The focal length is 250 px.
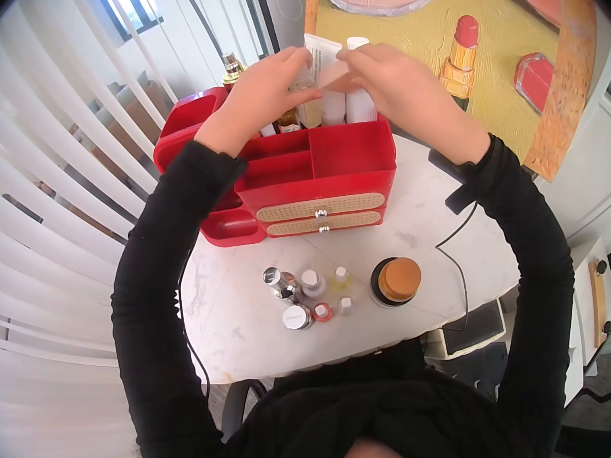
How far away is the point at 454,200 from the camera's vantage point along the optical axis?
22.2cm

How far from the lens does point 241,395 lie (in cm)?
45.6

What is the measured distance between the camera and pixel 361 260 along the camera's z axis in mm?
437

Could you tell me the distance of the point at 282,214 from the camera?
0.38 m

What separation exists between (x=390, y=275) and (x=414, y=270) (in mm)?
38

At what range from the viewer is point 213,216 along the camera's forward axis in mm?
491

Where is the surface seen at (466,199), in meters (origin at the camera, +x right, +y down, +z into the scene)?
(0.162, -0.032, 0.210)

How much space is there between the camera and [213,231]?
49.1 centimetres

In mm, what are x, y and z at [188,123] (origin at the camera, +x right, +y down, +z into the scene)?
(-175, -161, 318)

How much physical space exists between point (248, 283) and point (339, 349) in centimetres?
21.1

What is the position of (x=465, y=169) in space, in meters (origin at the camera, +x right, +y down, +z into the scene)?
(0.149, -0.058, 0.190)

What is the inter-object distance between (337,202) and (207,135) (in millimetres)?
212

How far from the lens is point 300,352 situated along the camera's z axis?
394 millimetres

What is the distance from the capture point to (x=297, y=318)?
1.129 ft

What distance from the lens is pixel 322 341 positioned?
398 millimetres

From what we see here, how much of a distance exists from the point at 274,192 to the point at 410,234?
0.900 feet
